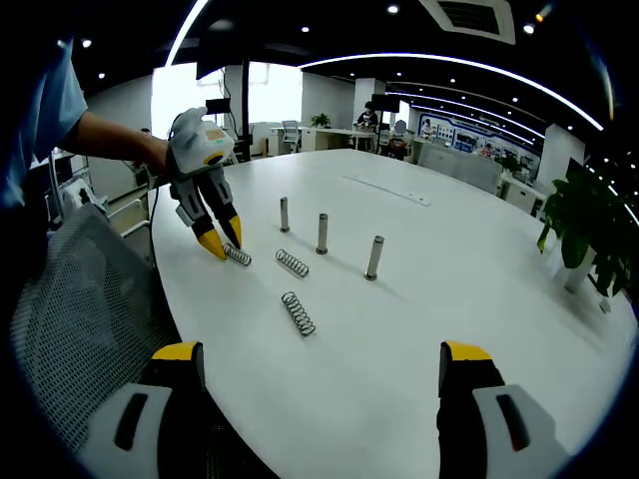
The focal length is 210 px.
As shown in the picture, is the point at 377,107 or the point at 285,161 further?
the point at 377,107

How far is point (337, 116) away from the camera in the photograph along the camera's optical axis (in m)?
5.372

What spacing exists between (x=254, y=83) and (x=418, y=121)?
4830 millimetres

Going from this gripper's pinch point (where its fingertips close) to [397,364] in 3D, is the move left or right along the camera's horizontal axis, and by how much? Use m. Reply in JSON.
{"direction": "right", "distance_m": 0.064}

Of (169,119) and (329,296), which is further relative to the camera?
(169,119)

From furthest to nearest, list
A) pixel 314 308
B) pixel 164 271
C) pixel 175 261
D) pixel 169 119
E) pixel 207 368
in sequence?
pixel 169 119 > pixel 175 261 > pixel 164 271 > pixel 314 308 > pixel 207 368

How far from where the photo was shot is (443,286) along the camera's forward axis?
251mm

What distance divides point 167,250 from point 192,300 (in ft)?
0.462

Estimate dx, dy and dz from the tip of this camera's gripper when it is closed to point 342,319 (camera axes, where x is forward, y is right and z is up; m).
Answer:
(0.082, 0.016, -0.012)

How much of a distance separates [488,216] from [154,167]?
0.809 m

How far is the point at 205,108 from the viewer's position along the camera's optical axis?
0.179 m

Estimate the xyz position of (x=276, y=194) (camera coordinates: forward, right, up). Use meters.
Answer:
(0.498, -0.116, 0.132)

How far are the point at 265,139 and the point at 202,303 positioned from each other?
16.548 ft

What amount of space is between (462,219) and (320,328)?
1.547 feet

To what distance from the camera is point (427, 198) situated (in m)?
0.552

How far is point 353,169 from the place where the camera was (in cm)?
76.2

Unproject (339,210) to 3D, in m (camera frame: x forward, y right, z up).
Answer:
(0.432, 0.035, 0.078)

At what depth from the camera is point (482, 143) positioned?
14.058 feet

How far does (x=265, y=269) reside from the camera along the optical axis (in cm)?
26.5

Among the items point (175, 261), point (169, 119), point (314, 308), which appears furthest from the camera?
point (169, 119)

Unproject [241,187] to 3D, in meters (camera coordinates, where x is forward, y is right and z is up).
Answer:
(0.541, -0.229, 0.169)

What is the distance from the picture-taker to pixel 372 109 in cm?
308.1

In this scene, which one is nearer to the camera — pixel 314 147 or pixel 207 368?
pixel 207 368

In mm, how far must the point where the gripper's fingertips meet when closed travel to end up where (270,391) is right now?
74

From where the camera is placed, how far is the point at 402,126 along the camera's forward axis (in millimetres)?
3683

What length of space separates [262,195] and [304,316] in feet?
1.231

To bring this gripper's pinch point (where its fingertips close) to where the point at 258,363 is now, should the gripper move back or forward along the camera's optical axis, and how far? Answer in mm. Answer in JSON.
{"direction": "forward", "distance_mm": 34}
